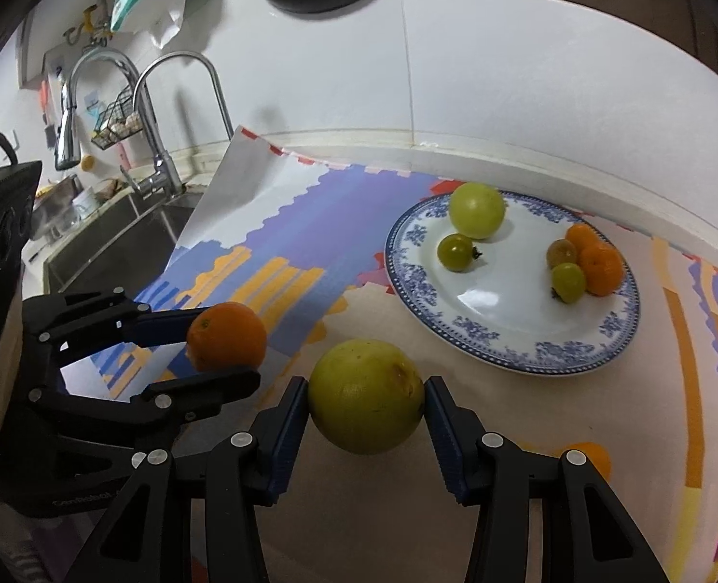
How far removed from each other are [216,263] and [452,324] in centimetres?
22.9

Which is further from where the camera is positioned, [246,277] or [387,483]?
[246,277]

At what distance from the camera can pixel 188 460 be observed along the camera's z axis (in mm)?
66

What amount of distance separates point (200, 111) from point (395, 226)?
512mm

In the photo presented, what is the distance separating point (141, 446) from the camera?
7.1 cm

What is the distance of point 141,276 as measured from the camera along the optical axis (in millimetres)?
340

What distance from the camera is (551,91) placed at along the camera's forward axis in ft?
0.660

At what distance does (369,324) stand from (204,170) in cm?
57.0

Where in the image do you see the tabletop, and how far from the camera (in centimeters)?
(531, 434), 12.4 centimeters

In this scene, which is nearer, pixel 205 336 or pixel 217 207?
pixel 205 336

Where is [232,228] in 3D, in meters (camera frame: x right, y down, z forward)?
(-0.149, -0.075, 0.324)

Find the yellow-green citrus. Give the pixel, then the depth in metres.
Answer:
(366, 395), 0.094 metres

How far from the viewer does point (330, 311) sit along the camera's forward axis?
207mm

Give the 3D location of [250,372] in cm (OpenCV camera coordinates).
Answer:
(-4.7, 3.5, 11.9)

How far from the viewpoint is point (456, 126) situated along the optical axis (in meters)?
0.288

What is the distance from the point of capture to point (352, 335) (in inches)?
7.42

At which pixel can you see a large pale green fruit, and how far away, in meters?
[476,210], 0.219 meters

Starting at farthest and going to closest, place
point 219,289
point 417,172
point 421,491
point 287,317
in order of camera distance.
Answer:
point 417,172 > point 219,289 > point 287,317 > point 421,491

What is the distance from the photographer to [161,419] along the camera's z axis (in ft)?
0.260

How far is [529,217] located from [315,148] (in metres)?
0.297
